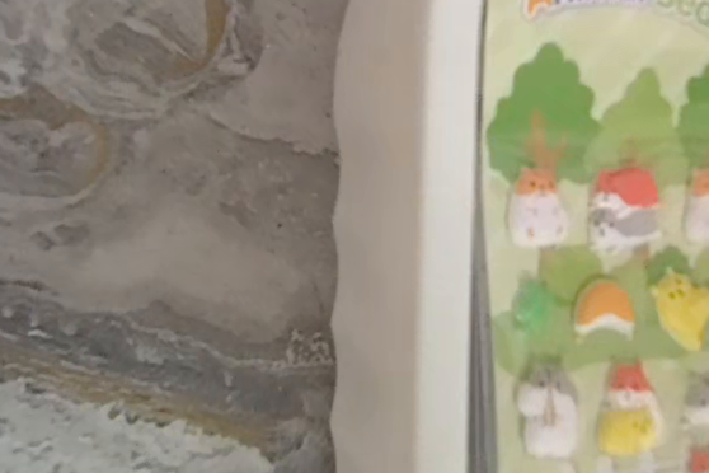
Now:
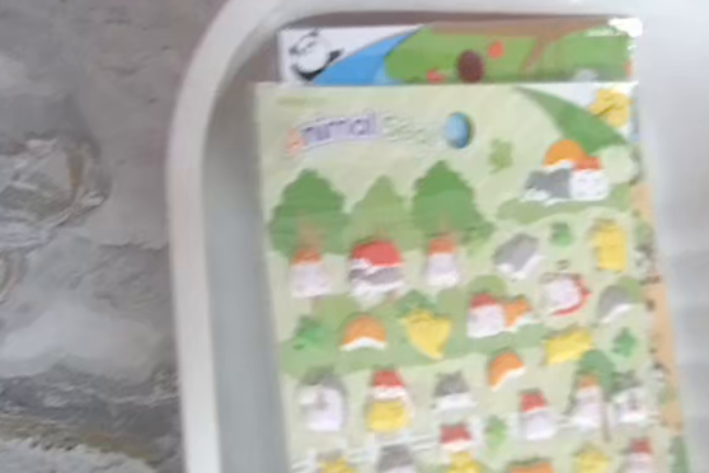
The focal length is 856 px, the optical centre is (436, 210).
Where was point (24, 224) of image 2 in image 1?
[135, 86]
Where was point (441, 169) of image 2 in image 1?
moved
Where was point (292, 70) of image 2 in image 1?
moved
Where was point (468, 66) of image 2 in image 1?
moved
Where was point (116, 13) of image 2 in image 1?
out of view
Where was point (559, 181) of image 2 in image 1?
moved
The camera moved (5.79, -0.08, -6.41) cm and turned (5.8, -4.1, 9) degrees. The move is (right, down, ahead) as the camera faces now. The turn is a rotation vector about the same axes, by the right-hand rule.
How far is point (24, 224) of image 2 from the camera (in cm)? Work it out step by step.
Same point in image 1: (135, 86)
Lens distortion: small, but non-square pixels can throw off triangulation
Estimated depth ≈ 19.9 cm
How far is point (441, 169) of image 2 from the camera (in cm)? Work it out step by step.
Same point in image 1: it moved, so can't triangulate
Estimated depth ≈ 19.1 cm
